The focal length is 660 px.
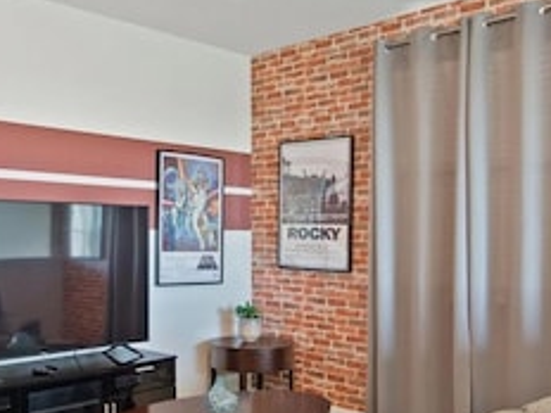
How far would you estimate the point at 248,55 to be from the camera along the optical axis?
5.42 meters

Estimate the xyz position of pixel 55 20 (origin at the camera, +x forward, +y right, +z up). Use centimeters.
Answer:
(402, -140, 117)

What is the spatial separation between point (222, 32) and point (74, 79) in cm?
118

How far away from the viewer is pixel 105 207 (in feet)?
12.9

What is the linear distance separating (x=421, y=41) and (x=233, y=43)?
1.43 m

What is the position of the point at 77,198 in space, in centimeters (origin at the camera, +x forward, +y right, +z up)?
(414, -131, 5)

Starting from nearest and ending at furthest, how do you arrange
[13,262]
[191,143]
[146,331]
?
[13,262]
[146,331]
[191,143]

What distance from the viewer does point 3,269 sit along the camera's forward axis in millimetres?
3373

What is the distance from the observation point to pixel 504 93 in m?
4.10

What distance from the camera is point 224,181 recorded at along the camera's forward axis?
5.19 meters

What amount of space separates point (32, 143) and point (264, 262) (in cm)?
217

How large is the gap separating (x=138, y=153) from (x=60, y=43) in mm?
921

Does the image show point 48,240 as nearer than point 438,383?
Yes

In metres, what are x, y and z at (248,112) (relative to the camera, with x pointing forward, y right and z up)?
(5.44, -0.26, 0.76)

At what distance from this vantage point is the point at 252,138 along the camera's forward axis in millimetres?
5446

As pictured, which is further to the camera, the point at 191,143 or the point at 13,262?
the point at 191,143

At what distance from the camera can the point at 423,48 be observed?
4.39m

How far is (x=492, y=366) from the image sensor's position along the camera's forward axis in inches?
160

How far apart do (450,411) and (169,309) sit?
1.97m

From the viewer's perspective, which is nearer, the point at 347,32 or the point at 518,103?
the point at 518,103

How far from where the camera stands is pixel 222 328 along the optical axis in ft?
16.7

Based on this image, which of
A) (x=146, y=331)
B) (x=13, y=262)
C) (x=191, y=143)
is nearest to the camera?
(x=13, y=262)

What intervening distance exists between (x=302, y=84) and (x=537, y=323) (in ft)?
7.80
